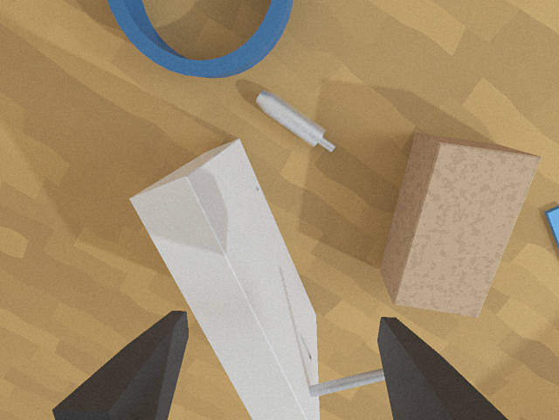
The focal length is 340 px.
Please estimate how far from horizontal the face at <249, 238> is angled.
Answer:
90 degrees.
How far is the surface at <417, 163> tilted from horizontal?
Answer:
90 degrees.
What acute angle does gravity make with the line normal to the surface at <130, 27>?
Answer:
1 degree.
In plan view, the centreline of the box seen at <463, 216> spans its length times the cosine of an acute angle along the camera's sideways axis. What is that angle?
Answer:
83 degrees.
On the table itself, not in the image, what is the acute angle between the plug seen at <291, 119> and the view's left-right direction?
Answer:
34 degrees.
